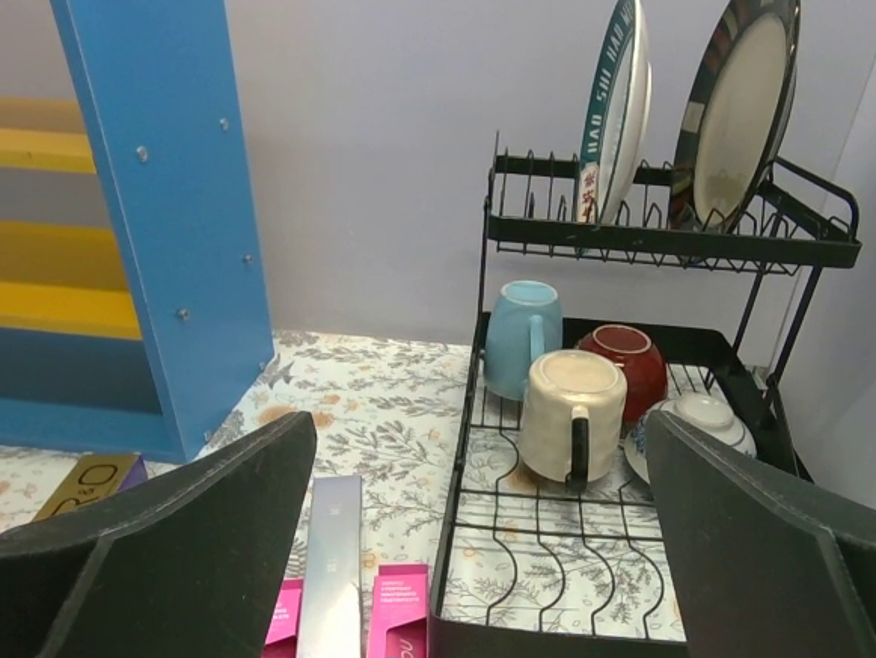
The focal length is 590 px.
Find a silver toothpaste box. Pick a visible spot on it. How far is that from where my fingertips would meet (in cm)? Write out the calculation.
Where the fingertips would meet: at (477, 425), depth ≈ 14.9 cm
Silver toothpaste box: at (329, 622), depth ≈ 36.6 cm
Ahead = object depth − fingertip depth = 36.6 − 14.9 = 21.7 cm
Right of the fingertips ≈ -9.4 cm
Down from the fingertips ≈ 15.0 cm
Distance = √(ahead² + right² + down²) = √(21.7² + (-9.4)² + 15.0²) = 28.0 cm
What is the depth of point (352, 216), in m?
0.689
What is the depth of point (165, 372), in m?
0.486
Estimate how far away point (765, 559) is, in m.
0.085
